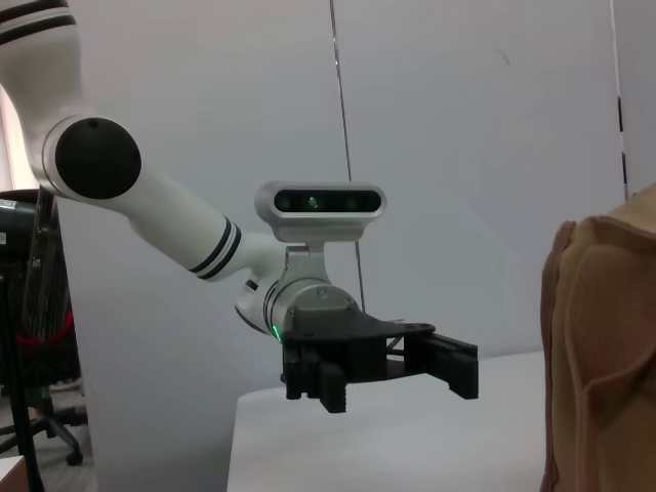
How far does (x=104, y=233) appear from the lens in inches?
34.91

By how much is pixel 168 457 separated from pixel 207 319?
8.38 inches

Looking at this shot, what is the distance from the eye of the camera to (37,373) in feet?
6.62

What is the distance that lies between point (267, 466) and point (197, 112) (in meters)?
0.50

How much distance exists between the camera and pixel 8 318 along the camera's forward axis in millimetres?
1680

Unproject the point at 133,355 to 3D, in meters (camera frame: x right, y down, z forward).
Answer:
(-0.291, 0.156, 0.904)

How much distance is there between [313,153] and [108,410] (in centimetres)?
47.8

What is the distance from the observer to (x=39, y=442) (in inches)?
96.22

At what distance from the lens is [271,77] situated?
2.951ft

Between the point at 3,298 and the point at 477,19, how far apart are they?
1403 millimetres

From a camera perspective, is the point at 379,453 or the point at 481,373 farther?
the point at 481,373

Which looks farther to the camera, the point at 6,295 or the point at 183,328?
the point at 6,295

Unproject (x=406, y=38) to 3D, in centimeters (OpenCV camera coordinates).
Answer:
(10.5, -30.7, 91.4)

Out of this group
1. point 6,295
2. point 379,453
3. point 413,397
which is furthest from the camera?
point 6,295

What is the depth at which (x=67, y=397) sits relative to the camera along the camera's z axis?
8.828 ft

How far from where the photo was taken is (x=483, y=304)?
3.133 ft

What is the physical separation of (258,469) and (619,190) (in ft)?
2.23

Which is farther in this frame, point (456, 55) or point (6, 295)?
point (6, 295)

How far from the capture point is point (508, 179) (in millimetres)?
944

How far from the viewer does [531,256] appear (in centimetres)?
95.7

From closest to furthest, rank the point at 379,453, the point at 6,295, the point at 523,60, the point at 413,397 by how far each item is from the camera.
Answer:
the point at 379,453
the point at 413,397
the point at 523,60
the point at 6,295

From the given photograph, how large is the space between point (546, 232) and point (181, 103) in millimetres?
577

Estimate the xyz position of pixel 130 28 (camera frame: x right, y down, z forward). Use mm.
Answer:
(-284, -306, 873)
